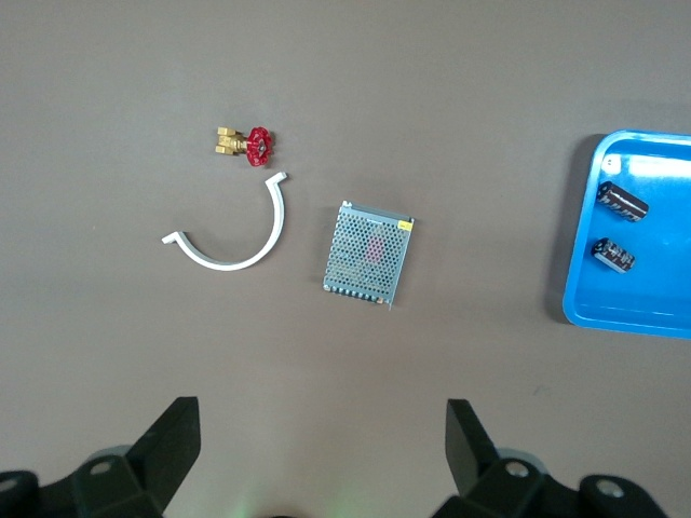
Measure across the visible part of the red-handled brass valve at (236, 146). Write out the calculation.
Physical size ≈ 7.5 cm
Endpoints: (216, 146), (270, 146)
Apparent size = 270 − 216 = 54 px
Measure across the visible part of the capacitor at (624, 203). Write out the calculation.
Physical size ≈ 6.6 cm
Endpoints: (598, 188), (643, 215)
Apparent size = √((643 − 598)² + (215 − 188)²) = 52 px
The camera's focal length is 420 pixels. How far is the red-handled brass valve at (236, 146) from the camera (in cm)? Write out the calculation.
Depth = focal length × physical size ÷ apparent size = 420 × 7.5 ÷ 54 = 58.3 cm
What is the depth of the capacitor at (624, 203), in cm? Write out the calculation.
Depth = focal length × physical size ÷ apparent size = 420 × 6.6 ÷ 52 = 53.3 cm
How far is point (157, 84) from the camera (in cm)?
57.3
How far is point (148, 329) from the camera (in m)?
0.641
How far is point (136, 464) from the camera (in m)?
0.113
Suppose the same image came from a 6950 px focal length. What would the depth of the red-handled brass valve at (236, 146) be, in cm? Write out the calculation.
Depth = focal length × physical size ÷ apparent size = 6950 × 7.5 ÷ 54 = 965.3 cm
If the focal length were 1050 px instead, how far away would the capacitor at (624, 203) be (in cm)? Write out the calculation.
Depth = focal length × physical size ÷ apparent size = 1050 × 6.6 ÷ 52 = 133.3 cm
